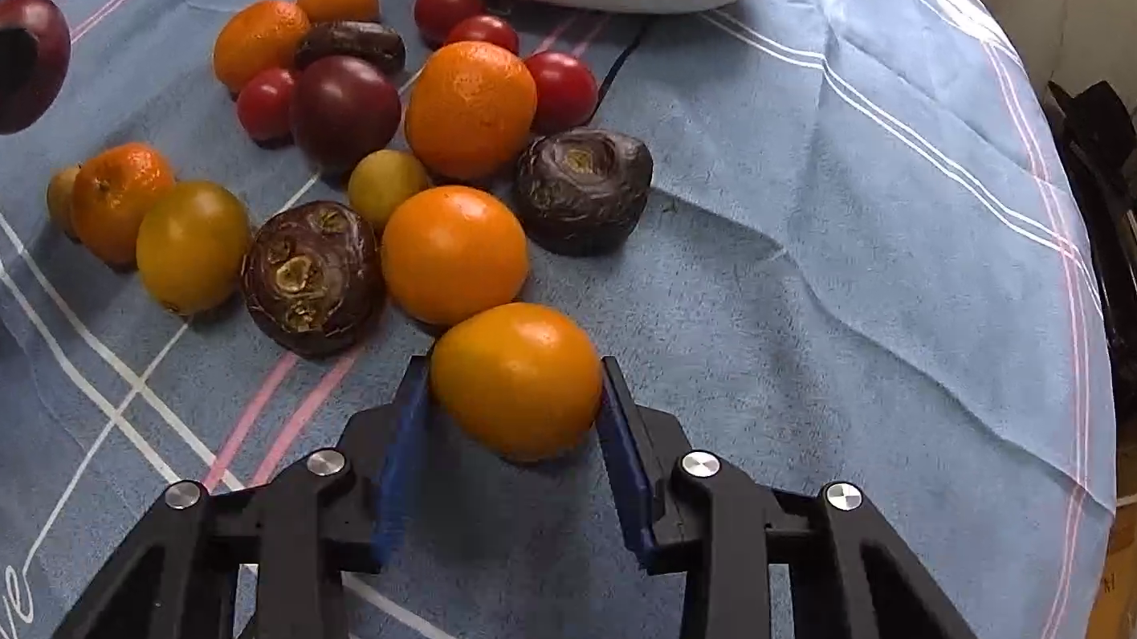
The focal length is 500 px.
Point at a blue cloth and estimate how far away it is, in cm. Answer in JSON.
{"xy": [853, 283], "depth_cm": 15.6}
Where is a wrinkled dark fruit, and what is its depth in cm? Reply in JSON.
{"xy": [313, 291], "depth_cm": 11.9}
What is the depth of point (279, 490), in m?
0.067
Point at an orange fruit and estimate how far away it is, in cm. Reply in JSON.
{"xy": [470, 110], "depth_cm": 13.8}
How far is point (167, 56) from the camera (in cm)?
19.1
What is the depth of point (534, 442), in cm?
10.2
